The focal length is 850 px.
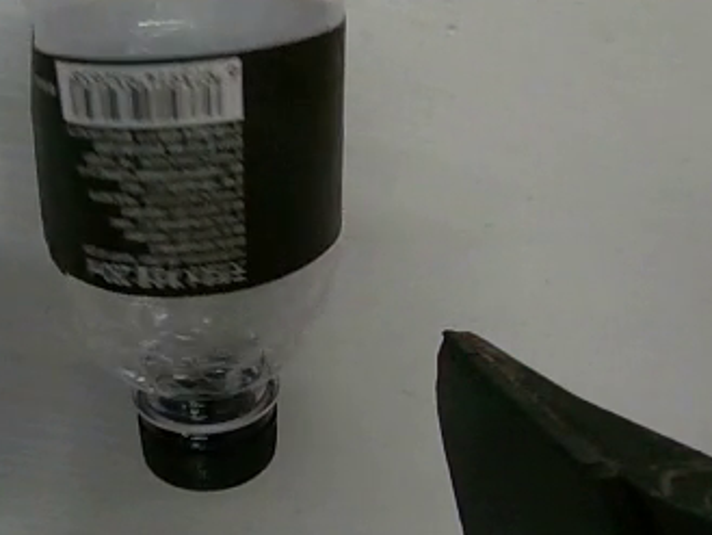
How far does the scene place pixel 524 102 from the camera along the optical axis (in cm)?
22.1

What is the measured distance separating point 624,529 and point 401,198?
144 millimetres

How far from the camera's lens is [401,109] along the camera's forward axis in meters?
0.212

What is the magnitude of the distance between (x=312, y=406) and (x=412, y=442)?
1.30 inches

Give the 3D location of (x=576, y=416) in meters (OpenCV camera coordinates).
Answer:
(0.026, 0.018, 0.106)

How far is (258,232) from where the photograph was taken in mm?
157

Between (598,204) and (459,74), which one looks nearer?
(459,74)

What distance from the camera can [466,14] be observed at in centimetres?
20.8

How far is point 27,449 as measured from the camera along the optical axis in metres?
0.214

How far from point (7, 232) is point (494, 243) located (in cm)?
12.5

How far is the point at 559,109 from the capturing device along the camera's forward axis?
0.735 feet

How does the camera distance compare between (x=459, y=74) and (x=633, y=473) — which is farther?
(x=459, y=74)

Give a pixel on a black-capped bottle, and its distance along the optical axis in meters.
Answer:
(182, 193), 0.148 meters

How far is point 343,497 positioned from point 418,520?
0.026 metres

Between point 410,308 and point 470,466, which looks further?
point 410,308

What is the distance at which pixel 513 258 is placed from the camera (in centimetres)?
23.6

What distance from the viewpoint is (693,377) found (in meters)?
0.268

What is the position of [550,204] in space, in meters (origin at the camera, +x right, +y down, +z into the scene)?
(0.050, -0.017, 0.233)
